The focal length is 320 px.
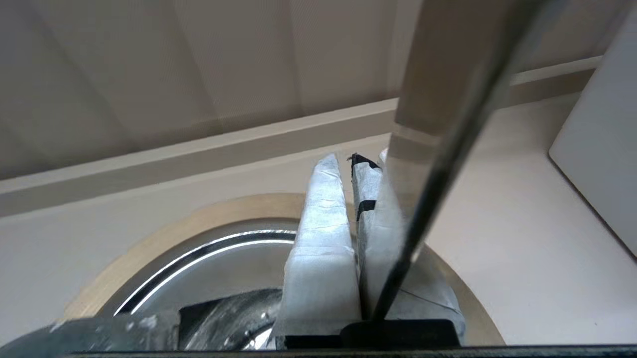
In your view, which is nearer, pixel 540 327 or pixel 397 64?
pixel 540 327

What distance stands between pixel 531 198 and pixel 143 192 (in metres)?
0.33

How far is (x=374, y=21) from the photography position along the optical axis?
268mm

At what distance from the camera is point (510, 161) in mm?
290

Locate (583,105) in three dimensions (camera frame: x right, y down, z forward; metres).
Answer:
(0.188, -0.053, 0.228)

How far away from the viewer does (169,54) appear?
23.6 centimetres

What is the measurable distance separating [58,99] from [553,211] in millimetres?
390

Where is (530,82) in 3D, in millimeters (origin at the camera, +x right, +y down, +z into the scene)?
(209, -97, 319)

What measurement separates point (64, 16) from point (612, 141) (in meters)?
0.36

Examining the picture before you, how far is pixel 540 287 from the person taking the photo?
22.3cm

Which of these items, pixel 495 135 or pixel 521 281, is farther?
pixel 495 135

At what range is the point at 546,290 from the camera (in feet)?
0.73

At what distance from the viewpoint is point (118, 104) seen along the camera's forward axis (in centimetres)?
25.1

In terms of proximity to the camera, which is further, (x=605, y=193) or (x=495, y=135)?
(x=495, y=135)

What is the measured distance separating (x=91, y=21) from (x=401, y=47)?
0.787 ft

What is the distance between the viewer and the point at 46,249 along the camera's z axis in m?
0.25

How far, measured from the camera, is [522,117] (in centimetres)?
32.3
